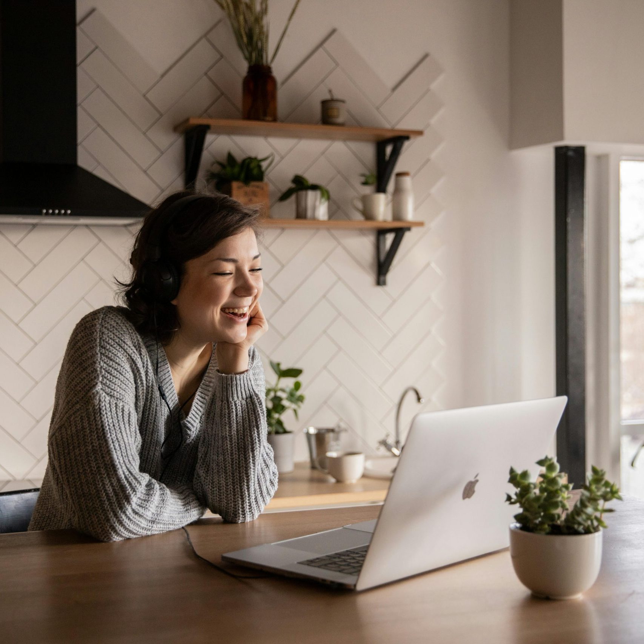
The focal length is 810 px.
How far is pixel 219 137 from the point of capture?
9.29 ft

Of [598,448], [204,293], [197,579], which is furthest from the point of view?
[598,448]

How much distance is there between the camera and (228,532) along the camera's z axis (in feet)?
4.42

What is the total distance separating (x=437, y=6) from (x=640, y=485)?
6.77ft

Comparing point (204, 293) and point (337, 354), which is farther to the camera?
point (337, 354)

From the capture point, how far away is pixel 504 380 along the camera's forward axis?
10.7 ft

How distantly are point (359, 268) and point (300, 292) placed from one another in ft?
0.81

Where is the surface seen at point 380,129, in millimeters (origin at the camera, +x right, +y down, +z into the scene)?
(205, -673, 2844)

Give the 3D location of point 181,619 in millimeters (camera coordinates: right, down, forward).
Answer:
(-157, 333, 911)

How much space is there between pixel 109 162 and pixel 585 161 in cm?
175

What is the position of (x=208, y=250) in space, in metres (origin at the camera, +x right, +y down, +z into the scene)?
(-0.23, -0.14, 1.62)

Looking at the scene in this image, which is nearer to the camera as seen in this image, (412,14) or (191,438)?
(191,438)

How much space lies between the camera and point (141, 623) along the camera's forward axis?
0.90m

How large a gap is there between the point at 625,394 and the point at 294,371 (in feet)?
4.61

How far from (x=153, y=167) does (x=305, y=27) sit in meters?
0.77

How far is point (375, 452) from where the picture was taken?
10.0 feet

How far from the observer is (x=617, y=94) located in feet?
9.79

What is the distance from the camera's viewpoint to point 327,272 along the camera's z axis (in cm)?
300

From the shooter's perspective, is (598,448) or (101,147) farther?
(598,448)

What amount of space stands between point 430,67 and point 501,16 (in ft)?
1.26

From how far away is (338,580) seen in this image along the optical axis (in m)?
1.01

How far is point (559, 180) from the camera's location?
309cm

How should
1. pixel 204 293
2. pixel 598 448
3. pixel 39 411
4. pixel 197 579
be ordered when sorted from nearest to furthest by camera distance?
pixel 197 579 < pixel 204 293 < pixel 39 411 < pixel 598 448
